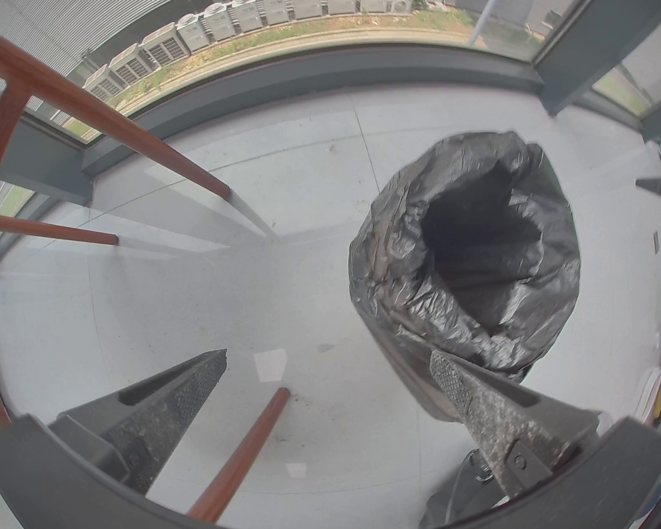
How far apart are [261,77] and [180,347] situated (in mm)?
621

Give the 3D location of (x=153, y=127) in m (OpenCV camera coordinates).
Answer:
(-0.419, -0.321, 0.358)

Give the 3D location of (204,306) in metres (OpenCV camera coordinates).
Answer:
(-0.255, 0.090, 0.399)

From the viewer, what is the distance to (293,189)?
15.91 inches

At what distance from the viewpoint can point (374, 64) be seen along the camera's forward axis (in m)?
0.36

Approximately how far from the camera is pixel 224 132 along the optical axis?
40.8 centimetres

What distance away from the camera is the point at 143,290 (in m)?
0.40

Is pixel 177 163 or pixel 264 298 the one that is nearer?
pixel 177 163

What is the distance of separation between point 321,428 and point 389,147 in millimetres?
601

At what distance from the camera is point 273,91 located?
37.9 centimetres

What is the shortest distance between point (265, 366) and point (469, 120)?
71.6 centimetres

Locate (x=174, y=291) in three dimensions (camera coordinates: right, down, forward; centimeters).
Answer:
(-33.5, 6.2, 40.0)

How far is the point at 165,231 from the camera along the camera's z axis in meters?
0.40

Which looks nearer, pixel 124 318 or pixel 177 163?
pixel 177 163

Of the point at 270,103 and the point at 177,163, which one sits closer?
the point at 177,163

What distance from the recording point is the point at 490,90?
40.9 cm

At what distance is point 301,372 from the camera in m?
0.40

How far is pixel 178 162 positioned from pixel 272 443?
0.56m

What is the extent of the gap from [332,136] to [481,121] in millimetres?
381

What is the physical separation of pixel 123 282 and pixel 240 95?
52.3 cm

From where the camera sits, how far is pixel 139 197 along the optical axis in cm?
40.5
